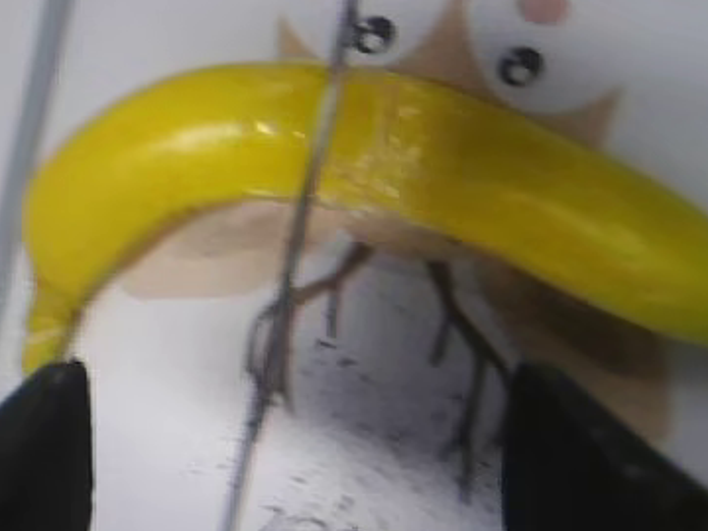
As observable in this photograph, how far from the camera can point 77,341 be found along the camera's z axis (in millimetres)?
260

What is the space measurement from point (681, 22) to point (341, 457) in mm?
142

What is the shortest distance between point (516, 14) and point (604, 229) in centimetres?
6.6

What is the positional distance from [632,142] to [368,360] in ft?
0.287

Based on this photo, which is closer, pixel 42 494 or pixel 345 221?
pixel 42 494

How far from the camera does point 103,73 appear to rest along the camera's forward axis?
0.258 meters

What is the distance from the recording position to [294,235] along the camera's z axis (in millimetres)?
256

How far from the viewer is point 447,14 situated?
9.92 inches

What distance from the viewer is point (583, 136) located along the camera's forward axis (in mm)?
251

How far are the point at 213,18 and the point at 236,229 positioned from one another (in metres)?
0.058

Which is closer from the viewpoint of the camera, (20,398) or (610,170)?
(20,398)

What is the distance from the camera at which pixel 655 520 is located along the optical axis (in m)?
0.088

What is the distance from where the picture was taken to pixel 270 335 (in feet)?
0.842

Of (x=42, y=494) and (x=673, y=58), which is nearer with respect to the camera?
(x=42, y=494)

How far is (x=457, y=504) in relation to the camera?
0.255 m

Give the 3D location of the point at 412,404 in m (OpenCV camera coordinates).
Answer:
(0.015, 0.035, 0.255)

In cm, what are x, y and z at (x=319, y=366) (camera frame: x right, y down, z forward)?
(-0.9, 2.6, 25.6)

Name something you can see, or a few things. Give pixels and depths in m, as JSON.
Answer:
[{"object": "banana", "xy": [472, 181], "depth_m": 0.223}]
